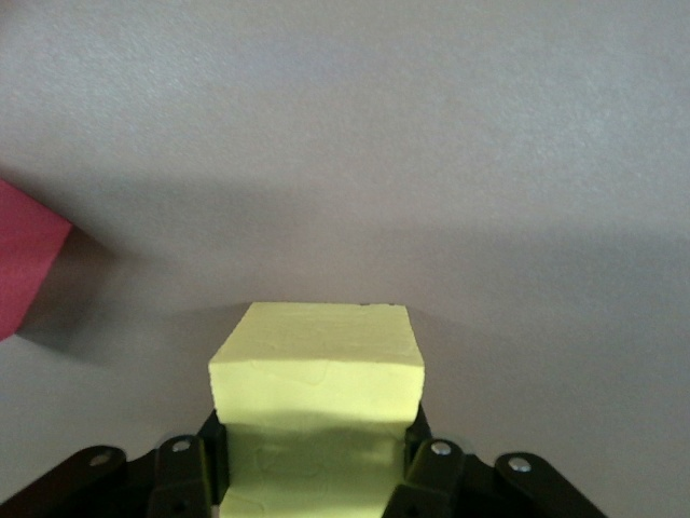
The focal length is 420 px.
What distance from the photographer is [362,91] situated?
15.6cm

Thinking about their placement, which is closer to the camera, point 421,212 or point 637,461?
point 421,212

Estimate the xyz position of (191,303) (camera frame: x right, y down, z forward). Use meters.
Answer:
(-0.067, 0.017, 0.177)

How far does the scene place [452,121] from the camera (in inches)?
6.23

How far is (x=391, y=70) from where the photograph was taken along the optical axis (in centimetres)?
15.4

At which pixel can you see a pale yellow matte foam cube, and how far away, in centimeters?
(317, 372), 12.3 centimeters

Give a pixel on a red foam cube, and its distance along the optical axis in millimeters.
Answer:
[24,264], 155 millimeters

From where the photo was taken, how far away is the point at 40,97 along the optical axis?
0.159m

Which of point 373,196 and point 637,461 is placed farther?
point 637,461

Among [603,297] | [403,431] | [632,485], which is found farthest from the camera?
[632,485]

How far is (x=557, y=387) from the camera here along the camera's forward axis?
0.602 ft

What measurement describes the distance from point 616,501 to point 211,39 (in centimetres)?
26.8

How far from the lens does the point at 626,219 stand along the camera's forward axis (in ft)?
0.544

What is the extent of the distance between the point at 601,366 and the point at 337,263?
4.85 inches

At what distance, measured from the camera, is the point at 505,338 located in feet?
0.585

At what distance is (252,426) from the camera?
12.6cm

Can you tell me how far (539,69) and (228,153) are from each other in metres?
0.122

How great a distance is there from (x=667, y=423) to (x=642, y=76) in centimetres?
15.0

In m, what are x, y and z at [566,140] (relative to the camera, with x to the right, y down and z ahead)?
(0.084, -0.047, 0.159)
